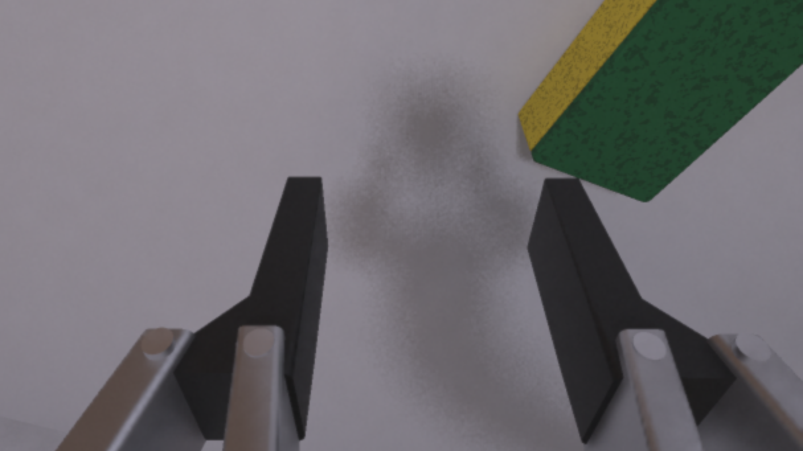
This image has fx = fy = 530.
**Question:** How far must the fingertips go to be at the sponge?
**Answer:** 15.0 centimetres.

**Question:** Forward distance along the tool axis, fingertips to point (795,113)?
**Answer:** 14.7 centimetres.

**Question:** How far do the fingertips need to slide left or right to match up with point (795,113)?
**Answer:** Right: 20.4 centimetres.

